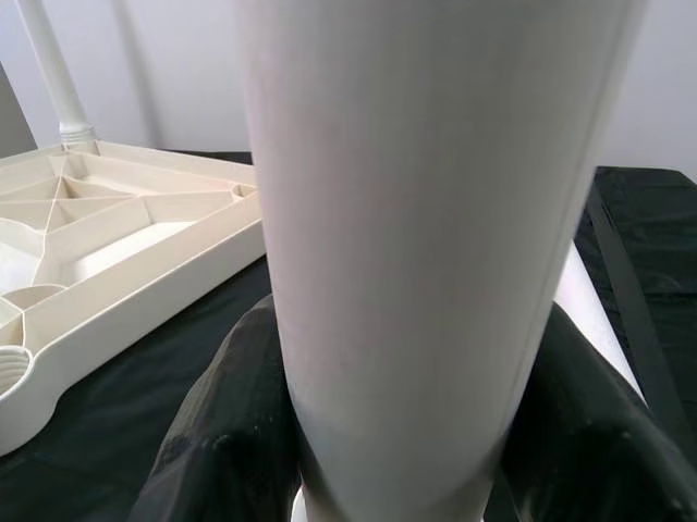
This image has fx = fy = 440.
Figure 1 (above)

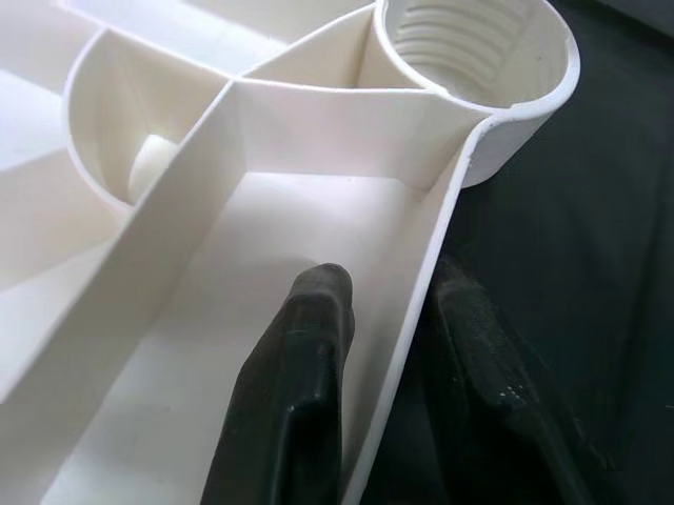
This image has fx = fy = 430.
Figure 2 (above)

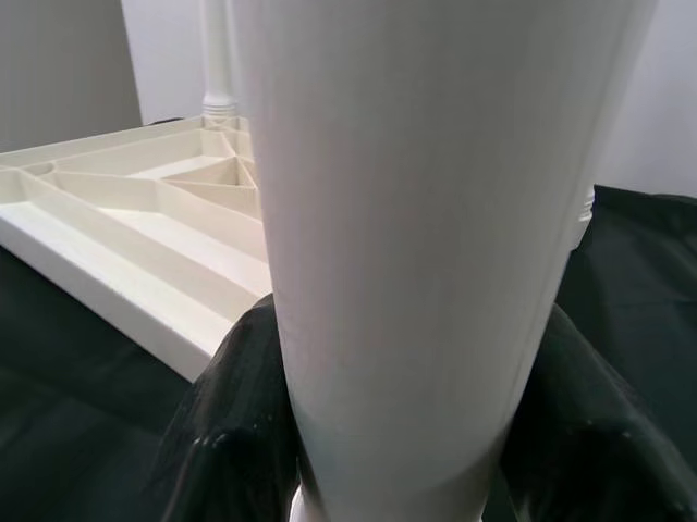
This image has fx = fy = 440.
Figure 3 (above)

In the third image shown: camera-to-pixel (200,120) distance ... 608 millimetres.
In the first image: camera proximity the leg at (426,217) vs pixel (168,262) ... The leg at (426,217).
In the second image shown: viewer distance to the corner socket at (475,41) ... 149 millimetres.
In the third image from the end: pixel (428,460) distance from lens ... 57 millimetres.
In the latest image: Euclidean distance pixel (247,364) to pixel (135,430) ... 176 millimetres.
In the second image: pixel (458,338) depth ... 65 millimetres.
